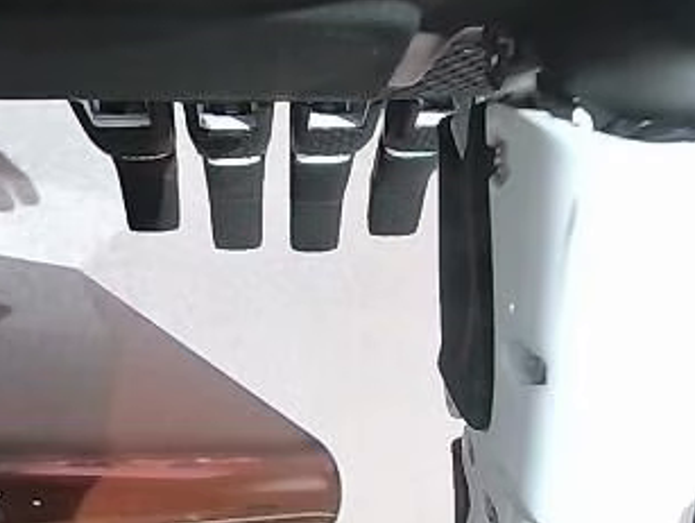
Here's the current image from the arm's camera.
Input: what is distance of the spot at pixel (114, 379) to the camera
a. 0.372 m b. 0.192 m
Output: a
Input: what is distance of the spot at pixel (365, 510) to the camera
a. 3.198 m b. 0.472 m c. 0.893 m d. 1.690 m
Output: c
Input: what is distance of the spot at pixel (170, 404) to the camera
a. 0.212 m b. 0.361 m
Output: b
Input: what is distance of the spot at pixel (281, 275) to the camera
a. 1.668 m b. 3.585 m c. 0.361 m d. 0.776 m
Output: d
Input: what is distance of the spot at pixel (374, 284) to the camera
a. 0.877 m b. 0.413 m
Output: a
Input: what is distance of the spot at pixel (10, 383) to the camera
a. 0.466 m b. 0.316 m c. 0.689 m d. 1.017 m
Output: b
